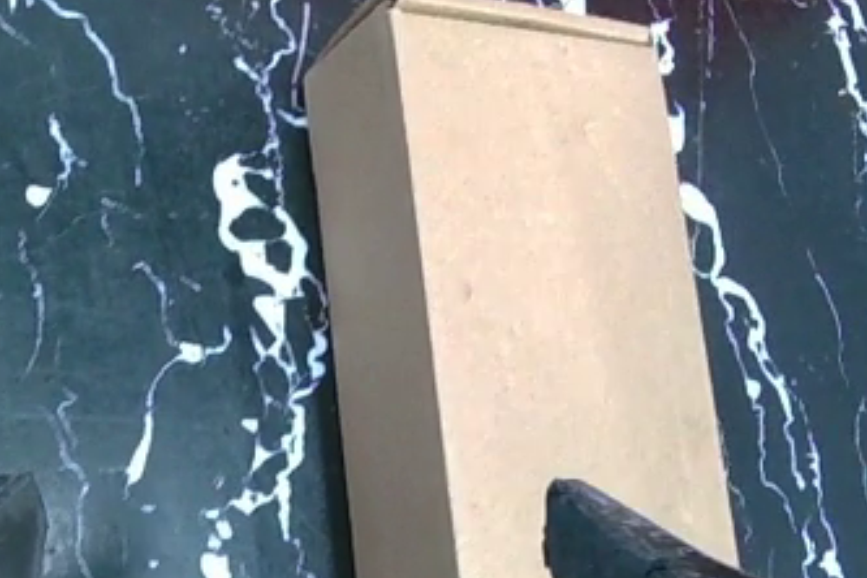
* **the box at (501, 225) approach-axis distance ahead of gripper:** 0.117 metres
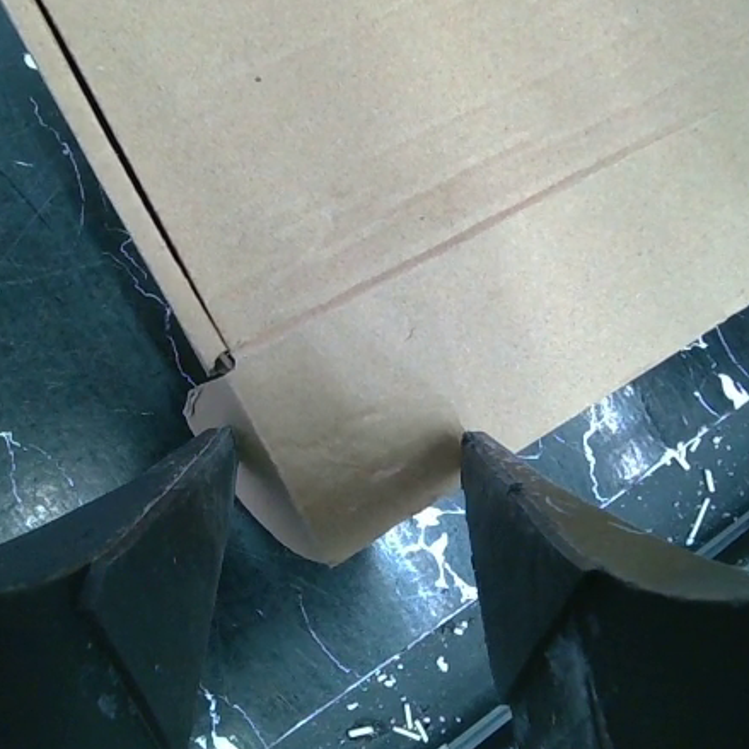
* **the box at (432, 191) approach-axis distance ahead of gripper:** 0.042 metres
